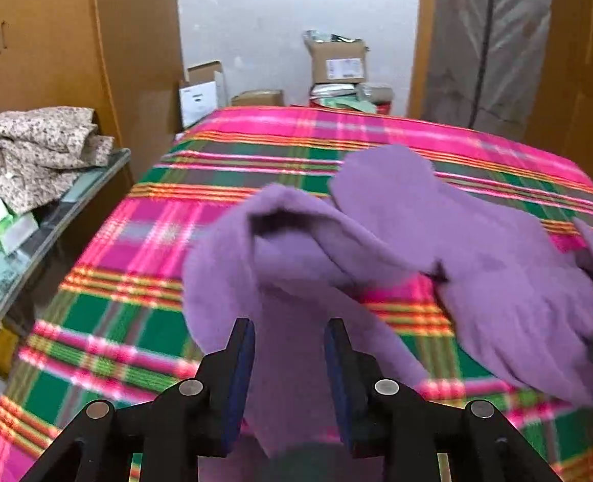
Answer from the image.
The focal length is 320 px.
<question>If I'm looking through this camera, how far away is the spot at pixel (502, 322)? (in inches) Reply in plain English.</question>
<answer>The distance from the camera to the spot at pixel (502, 322) is 7.4 inches.</answer>
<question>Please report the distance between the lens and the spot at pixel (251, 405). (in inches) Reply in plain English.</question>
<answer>Along the camera's viewing axis, the spot at pixel (251, 405) is 6.3 inches out.</answer>
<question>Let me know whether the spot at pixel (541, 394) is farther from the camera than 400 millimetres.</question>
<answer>No.</answer>
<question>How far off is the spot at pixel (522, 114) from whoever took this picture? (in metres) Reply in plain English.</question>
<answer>The spot at pixel (522, 114) is at a depth of 1.340 metres.</answer>
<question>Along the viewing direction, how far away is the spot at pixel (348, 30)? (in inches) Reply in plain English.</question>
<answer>From the lens, the spot at pixel (348, 30) is about 39.9 inches away.</answer>
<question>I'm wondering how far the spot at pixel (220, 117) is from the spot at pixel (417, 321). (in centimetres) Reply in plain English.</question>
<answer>The actual distance between the spot at pixel (417, 321) and the spot at pixel (220, 117) is close to 44.4 centimetres.</answer>
